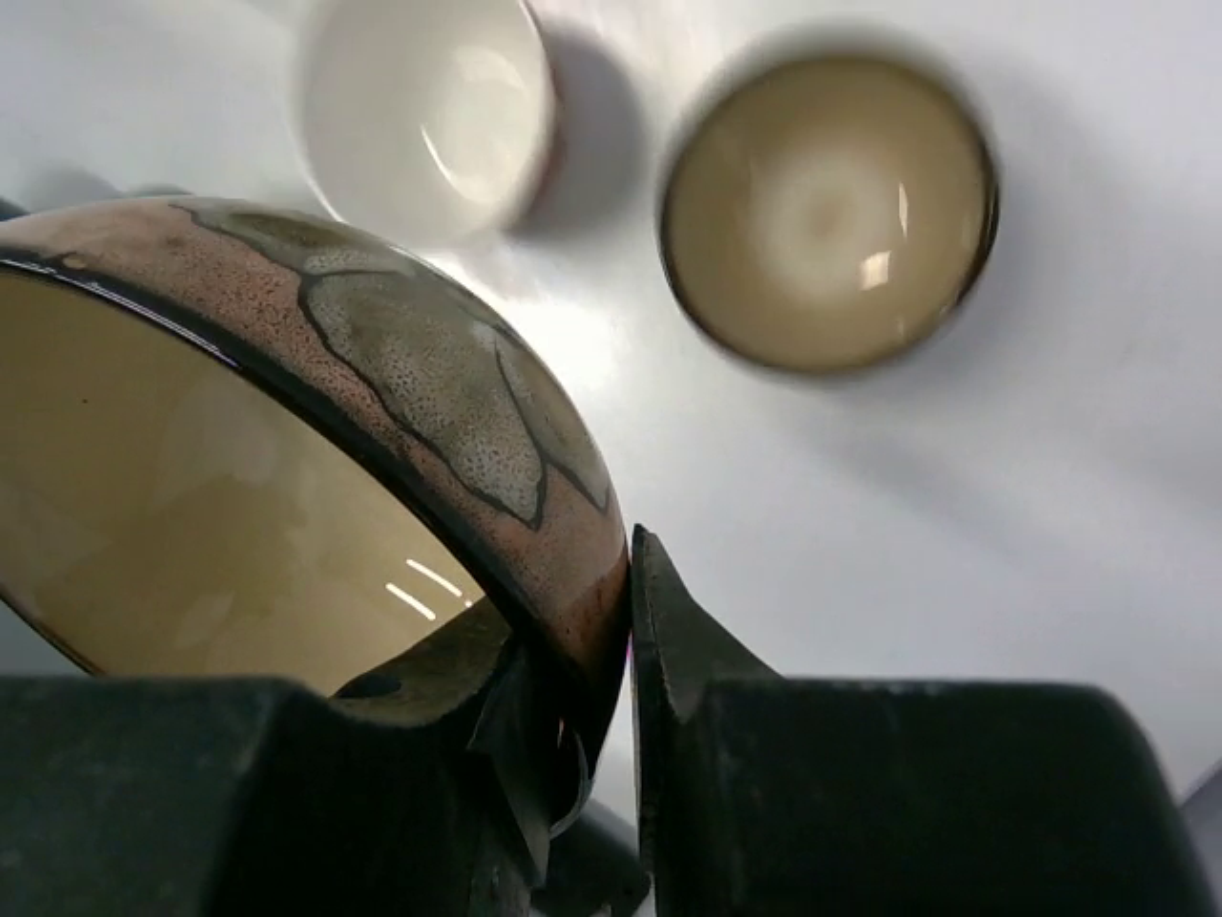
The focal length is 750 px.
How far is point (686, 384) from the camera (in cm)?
34.2
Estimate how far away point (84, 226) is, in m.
0.092
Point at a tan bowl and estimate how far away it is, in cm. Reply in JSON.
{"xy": [829, 228], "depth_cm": 29.9}
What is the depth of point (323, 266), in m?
0.098
